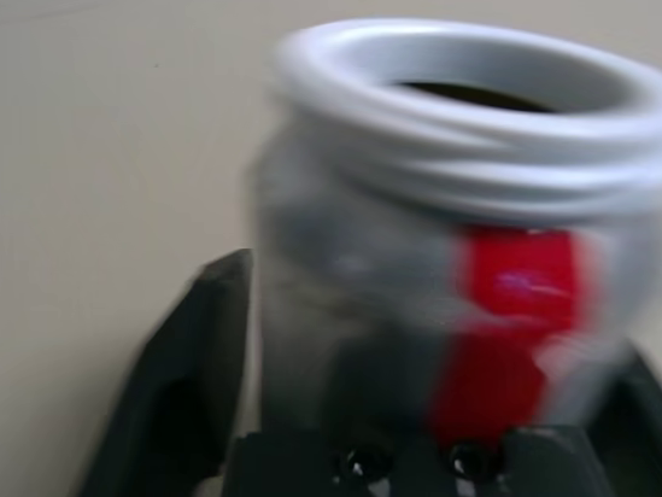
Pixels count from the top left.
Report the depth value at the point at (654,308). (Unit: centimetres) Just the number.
17.4
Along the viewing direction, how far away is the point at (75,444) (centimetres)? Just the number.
15.2
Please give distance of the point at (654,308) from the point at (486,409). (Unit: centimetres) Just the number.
14.1
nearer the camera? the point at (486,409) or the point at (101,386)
point at (486,409)
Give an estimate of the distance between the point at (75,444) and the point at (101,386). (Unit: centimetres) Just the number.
2.0
